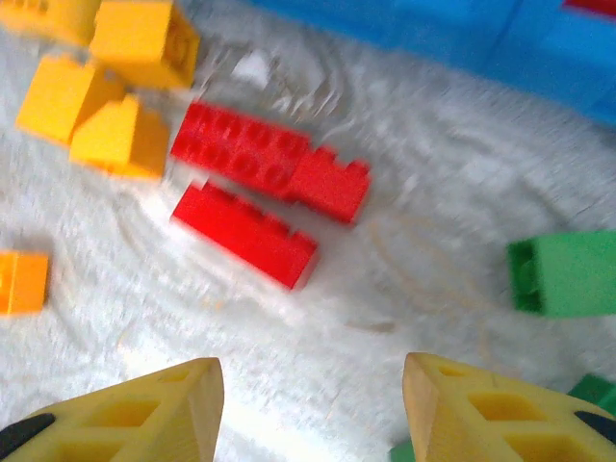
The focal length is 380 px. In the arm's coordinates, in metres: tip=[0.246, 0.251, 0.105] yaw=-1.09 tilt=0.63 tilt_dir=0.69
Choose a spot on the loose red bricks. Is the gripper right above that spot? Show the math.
Loose red bricks: pixel (260, 183)
Going straight down, the gripper lands at: (341, 336)
Gap right in the picture ≈ -0.033 m
Gap up in the picture ≈ 0.071 m
Picture right, in the arm's axes = (cos(yaw), sin(yaw)) = (cos(-1.09), sin(-1.09)) = (0.462, -0.887)
Picture up, in the arm's axes = (-sin(yaw), cos(yaw)) = (0.887, 0.462)
Move = gap right × picture right + gap up × picture up = -0.033 × (0.462, -0.887) + 0.071 × (0.887, 0.462) = (0.048, 0.062) m
Target = tip + move = (0.246, 0.251) + (0.048, 0.062) = (0.294, 0.313) m
Length of the move = √(0.048² + 0.062²) = 0.078 m
Lined up (within 0.02 m)? 0.078 ≥ 0.02, so no
